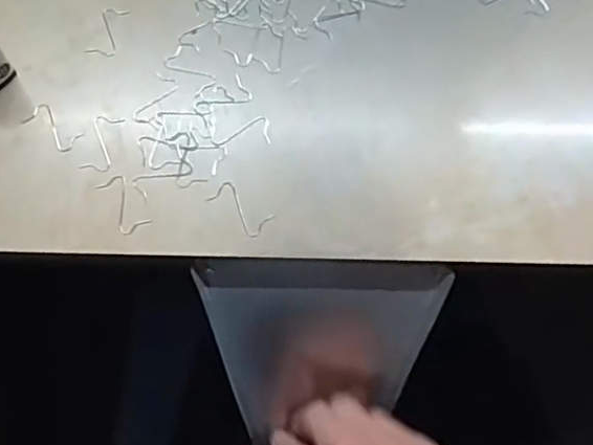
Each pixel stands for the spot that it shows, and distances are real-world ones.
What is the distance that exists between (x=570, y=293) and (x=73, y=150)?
2.805 feet

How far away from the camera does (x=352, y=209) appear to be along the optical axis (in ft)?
1.19

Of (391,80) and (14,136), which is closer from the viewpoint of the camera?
(14,136)

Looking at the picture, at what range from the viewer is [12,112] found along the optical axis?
352 mm

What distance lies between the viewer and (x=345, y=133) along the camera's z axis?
14.80 inches

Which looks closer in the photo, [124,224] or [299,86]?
[124,224]

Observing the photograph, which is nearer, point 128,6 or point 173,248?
point 173,248

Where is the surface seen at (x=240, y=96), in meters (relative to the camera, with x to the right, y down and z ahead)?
(-0.035, -0.078, 0.374)

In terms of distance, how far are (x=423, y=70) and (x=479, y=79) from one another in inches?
1.34

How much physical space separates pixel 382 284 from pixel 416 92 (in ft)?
0.39

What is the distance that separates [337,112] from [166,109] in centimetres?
10.5

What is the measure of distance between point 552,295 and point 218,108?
0.80 metres

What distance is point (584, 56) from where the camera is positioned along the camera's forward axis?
0.41 metres

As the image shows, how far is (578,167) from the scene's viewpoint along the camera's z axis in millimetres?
387

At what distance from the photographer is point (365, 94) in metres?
0.39

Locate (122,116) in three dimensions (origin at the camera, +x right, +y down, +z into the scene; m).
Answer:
(-0.107, -0.065, 0.360)

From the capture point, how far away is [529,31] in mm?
409

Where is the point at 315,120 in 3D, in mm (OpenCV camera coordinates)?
(11, -63, 375)

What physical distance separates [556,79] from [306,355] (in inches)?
9.27

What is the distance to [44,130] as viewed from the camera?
351 mm

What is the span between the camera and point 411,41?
1.308 feet
